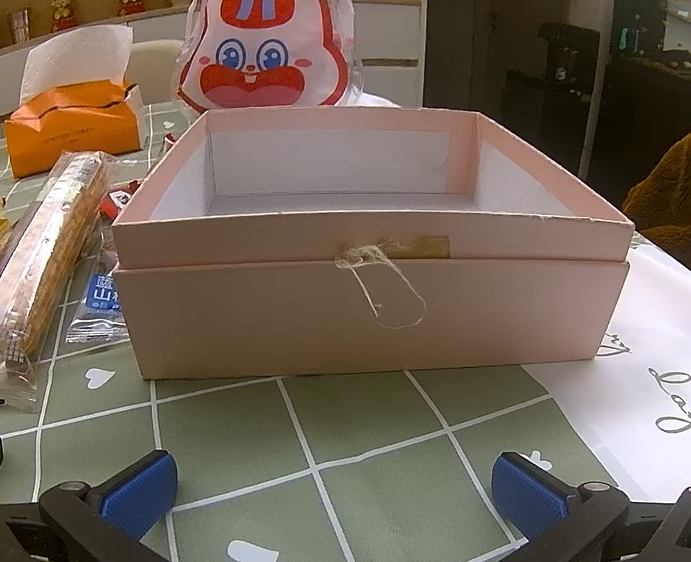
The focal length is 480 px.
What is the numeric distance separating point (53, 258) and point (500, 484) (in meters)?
0.220

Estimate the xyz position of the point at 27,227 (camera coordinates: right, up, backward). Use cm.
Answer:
(-16.8, 3.4, -21.6)

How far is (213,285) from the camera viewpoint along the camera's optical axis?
0.165 metres

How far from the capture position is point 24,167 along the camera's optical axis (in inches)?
17.29

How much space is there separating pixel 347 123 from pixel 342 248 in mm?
194

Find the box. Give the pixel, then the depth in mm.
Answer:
(374, 314), 178 mm

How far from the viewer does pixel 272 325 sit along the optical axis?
6.93 inches

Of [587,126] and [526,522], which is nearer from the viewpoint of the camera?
[526,522]

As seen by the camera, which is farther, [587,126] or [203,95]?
[587,126]

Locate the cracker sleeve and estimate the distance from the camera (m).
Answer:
(51, 256), 0.208 m

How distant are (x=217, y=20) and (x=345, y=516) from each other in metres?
0.532

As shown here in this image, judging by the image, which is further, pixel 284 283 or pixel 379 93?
pixel 379 93

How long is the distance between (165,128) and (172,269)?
47.3 centimetres

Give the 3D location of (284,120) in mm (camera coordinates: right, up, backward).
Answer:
(-42, 113, -324)

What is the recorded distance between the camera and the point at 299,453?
0.511 ft

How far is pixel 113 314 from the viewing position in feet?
0.713

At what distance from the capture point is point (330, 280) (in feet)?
0.553

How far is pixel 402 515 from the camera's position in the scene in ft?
0.445

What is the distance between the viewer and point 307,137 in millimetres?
330
